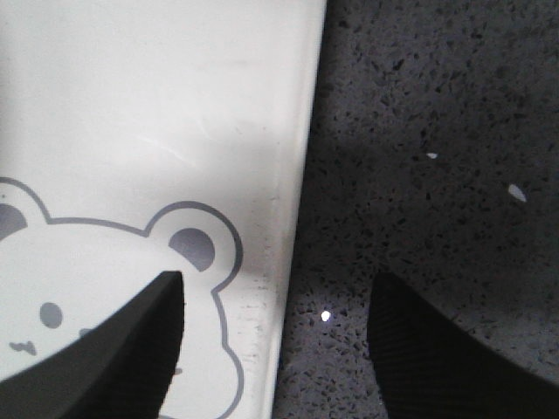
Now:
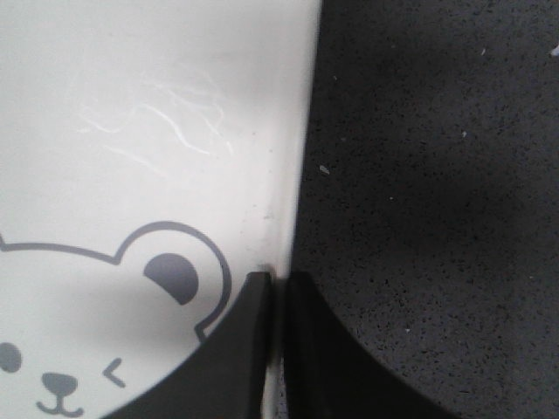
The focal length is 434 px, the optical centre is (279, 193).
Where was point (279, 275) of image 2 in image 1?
on the gripper
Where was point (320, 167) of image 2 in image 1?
[512, 189]
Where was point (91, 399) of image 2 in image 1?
out of view
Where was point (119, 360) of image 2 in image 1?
out of view
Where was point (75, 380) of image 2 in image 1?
out of view
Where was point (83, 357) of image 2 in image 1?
out of view
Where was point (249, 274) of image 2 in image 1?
moved
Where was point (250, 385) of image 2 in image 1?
on the gripper
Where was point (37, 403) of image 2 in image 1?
out of view
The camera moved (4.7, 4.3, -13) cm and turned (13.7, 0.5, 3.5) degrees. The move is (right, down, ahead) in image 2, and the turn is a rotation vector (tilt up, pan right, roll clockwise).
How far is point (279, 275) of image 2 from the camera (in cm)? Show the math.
In image 1: it moves with the camera, so can't triangulate
Depth by eye ≈ 13.9 cm
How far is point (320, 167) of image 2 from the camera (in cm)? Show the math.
In image 1: (512, 189)
Lens distortion: small
With the camera's turn undone = (512, 189) rotated by (-13.7, -0.5, -3.5) degrees = (515, 280)
Shift in x = 515 - 320 = 195 px
Pixels from centre = 515 - 279 = 236 px
Depth = (focal length * move right - pixels from centre * move ahead) / shift = (434 * 4.7 - 236 * (-13)) / 195 = (2039.8 - (-3068)) / 195 = 5107.8 / 195 = 26.2 cm
